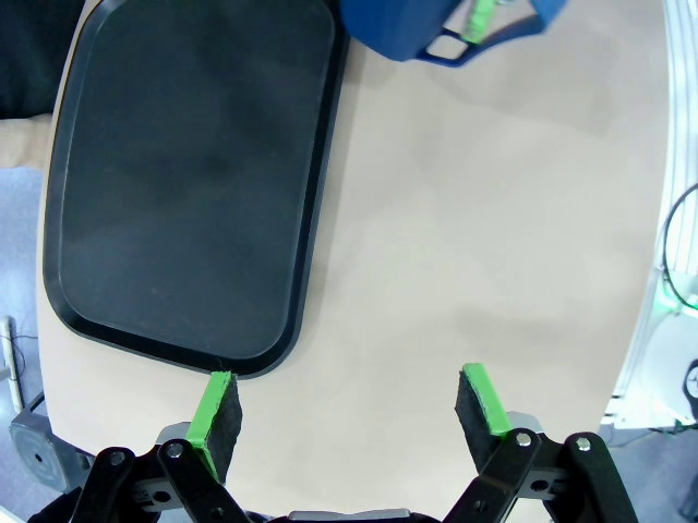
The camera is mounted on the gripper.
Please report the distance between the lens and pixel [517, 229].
That's 297 millimetres.
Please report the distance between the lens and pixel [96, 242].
That's 313 millimetres.
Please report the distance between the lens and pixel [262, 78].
That's 285 millimetres.
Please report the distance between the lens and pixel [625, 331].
That's 304 millimetres.
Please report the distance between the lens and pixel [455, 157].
That's 291 millimetres.
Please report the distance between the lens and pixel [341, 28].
That's 273 millimetres.
